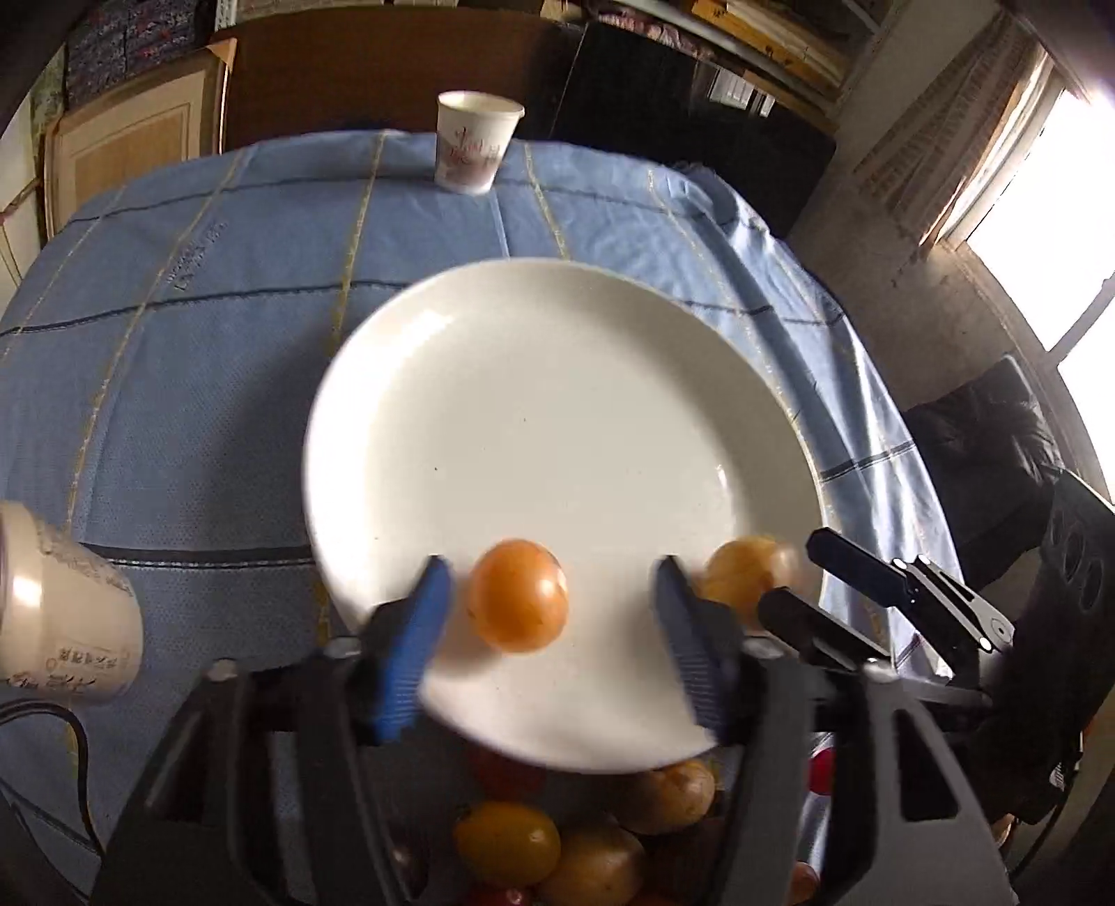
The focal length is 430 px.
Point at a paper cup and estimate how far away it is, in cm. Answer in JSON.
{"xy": [476, 143], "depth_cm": 27.1}
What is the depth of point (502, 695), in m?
0.133
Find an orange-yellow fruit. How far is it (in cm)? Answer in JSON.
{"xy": [518, 596], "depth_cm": 12.8}
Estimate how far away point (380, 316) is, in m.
0.174
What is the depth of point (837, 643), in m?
0.109
